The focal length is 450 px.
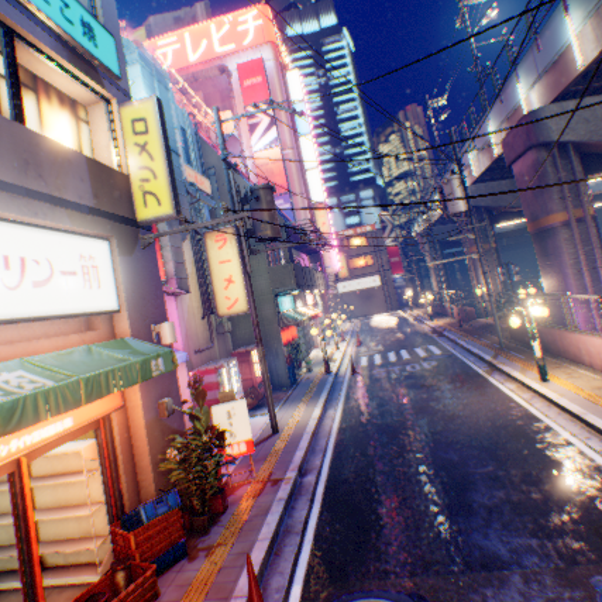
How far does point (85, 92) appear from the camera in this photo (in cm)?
823

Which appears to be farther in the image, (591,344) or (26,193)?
(591,344)

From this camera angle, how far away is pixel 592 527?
6.81 meters

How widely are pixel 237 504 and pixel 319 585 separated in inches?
115

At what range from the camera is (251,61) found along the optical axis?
41170 mm

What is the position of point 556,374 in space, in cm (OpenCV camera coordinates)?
(764, 212, 1441)

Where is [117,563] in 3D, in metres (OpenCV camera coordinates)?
(-2.61, 3.65, 6.56)

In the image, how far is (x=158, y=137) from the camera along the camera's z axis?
8714 millimetres

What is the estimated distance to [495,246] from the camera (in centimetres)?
3264

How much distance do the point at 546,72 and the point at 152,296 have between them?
17.2 meters

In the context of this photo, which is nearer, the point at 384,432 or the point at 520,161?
the point at 384,432

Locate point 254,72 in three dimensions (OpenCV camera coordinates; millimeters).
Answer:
(-4539, -21998, 41170)

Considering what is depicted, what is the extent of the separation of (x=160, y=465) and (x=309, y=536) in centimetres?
282

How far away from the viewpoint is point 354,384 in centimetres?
1945

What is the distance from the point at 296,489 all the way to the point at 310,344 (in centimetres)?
2248

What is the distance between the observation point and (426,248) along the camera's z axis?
3611 cm

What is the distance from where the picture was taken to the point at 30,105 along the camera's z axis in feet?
23.0

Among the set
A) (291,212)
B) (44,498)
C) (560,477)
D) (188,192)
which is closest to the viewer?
(44,498)

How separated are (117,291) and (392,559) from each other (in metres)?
6.03

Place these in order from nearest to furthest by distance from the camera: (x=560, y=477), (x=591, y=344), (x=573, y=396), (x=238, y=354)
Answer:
(x=560, y=477), (x=573, y=396), (x=591, y=344), (x=238, y=354)

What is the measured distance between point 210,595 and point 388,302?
61342mm

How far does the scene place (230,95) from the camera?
139 feet

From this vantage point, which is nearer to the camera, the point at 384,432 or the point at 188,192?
the point at 384,432
